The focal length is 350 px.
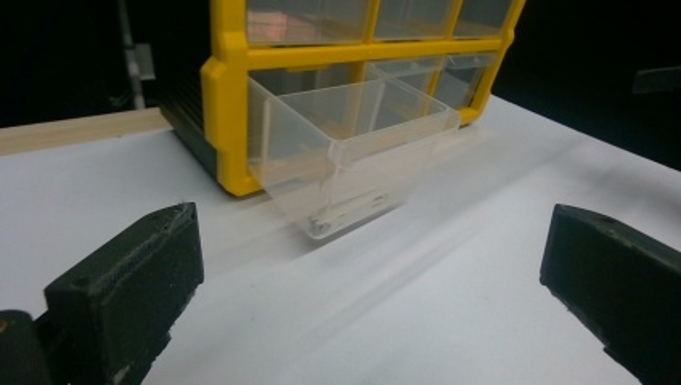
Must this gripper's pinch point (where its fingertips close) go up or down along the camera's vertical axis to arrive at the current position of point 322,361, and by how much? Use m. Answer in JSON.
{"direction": "down", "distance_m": 0.089}

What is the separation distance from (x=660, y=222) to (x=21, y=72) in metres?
1.50

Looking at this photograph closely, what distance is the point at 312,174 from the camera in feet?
0.70

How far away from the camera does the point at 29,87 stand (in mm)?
1055

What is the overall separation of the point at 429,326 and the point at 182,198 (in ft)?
0.70

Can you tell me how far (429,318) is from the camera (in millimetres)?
232

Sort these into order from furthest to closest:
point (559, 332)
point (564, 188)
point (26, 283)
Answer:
point (564, 188)
point (559, 332)
point (26, 283)

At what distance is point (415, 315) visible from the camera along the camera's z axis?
23.2 centimetres

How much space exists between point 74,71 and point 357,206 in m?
1.28

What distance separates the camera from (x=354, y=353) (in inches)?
8.04

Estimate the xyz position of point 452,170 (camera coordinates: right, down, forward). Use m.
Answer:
(0.126, -0.025, 0.394)

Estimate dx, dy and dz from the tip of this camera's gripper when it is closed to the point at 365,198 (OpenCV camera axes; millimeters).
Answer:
(9, -3, 146)

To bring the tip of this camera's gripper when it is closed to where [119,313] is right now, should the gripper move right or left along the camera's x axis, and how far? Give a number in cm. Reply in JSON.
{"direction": "left", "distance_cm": 4.6}

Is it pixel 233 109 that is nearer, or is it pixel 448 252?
pixel 233 109

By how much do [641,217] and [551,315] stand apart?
22.7 cm

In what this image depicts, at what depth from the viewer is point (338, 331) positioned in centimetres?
21.4

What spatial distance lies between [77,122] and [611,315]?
434mm

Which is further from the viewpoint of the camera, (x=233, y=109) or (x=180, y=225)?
(x=233, y=109)

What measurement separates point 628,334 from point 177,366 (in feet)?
0.64

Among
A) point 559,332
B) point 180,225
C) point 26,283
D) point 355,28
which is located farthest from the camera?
point 355,28

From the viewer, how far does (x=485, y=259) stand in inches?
11.27

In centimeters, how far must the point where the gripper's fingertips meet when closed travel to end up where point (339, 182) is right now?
10.9

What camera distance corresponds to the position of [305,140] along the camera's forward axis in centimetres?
20.5

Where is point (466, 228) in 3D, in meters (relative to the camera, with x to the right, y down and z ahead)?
(0.114, 0.032, 0.314)

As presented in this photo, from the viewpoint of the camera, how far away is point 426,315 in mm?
234

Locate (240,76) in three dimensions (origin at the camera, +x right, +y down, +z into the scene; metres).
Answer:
(-0.065, -0.075, 0.224)

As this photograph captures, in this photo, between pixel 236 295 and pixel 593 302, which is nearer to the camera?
pixel 593 302
